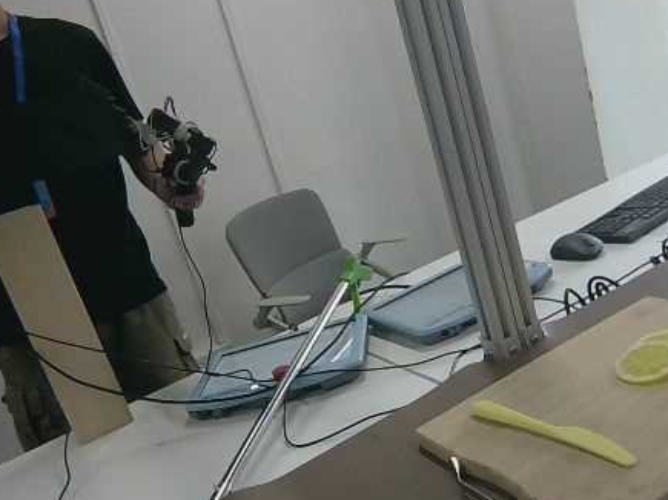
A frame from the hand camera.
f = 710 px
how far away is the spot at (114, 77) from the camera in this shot 1.44 metres, roughly.
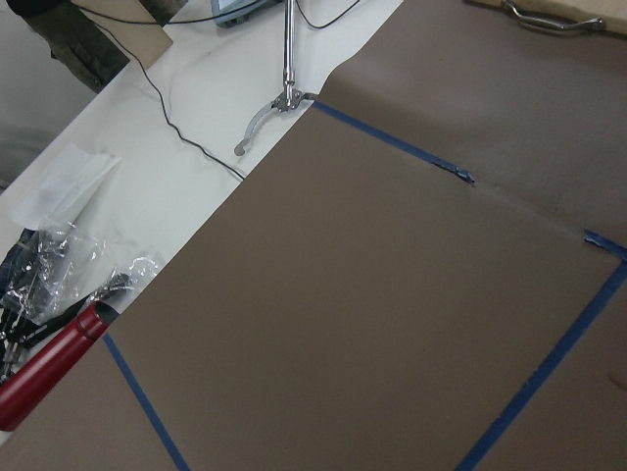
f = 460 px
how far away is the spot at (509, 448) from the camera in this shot 0.34 metres, roughly.
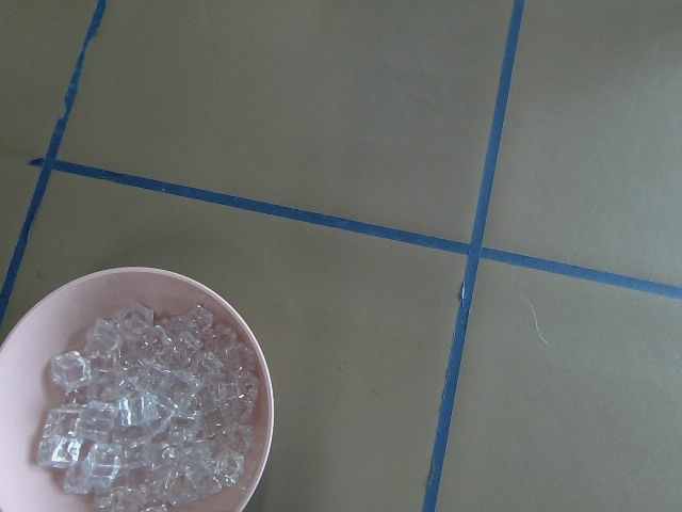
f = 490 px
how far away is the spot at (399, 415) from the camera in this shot 0.42 metres, roughly.
